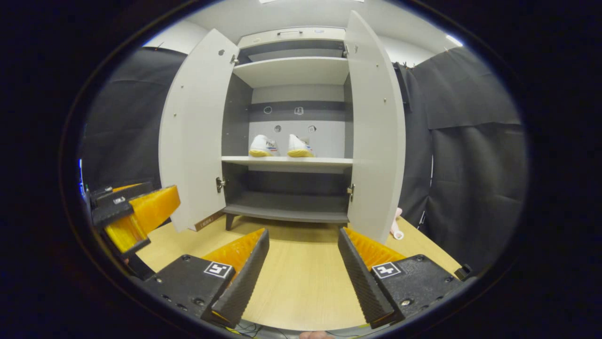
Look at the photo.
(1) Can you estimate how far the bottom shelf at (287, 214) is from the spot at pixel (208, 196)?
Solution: 27.0 cm.
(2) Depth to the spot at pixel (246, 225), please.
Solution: 58.4 cm.
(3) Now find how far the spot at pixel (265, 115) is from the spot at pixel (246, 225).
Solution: 61.2 cm.
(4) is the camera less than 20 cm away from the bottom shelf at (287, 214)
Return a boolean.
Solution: False
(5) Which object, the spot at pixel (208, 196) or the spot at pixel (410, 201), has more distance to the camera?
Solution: The spot at pixel (410, 201).
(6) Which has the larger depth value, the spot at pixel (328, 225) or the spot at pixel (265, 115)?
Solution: The spot at pixel (265, 115).
